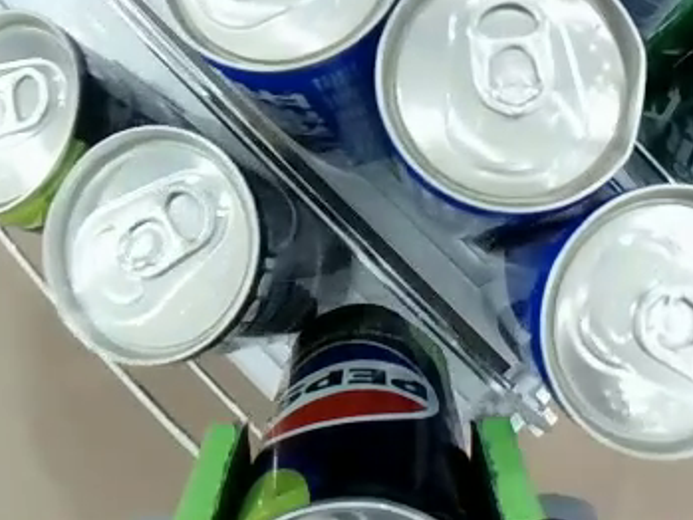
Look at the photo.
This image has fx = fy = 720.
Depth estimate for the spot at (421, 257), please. 26.7 centimeters
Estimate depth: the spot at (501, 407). 26.3 centimeters
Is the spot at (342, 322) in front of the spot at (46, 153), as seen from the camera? no
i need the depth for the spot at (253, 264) 14.3 centimeters
